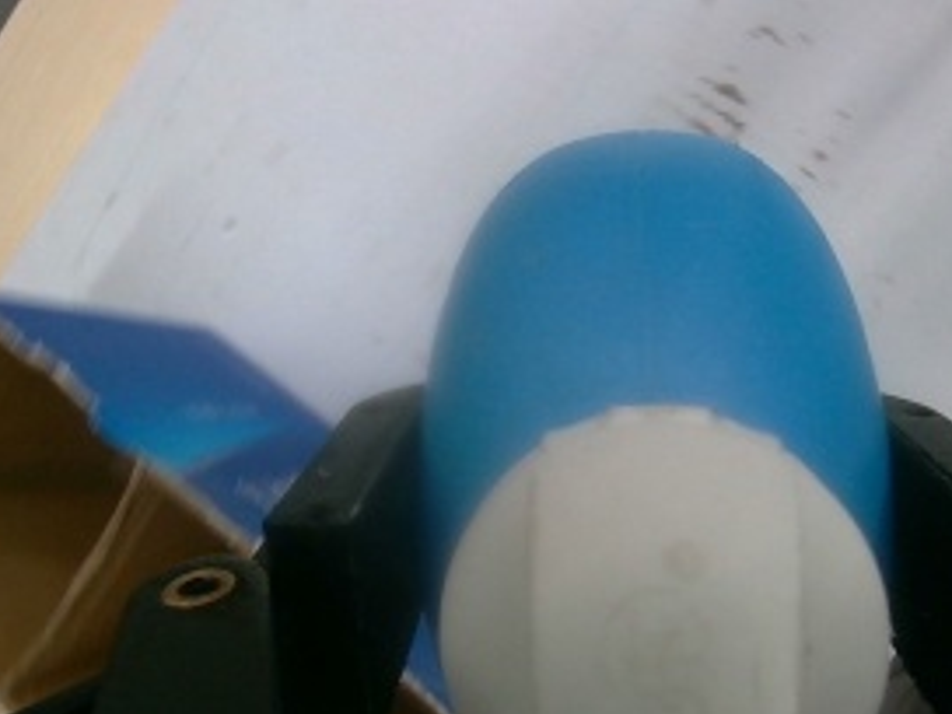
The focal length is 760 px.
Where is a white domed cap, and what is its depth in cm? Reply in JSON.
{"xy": [663, 610], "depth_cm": 5.7}
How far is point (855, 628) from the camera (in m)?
0.069
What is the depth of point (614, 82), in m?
0.380
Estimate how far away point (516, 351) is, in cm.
7.8
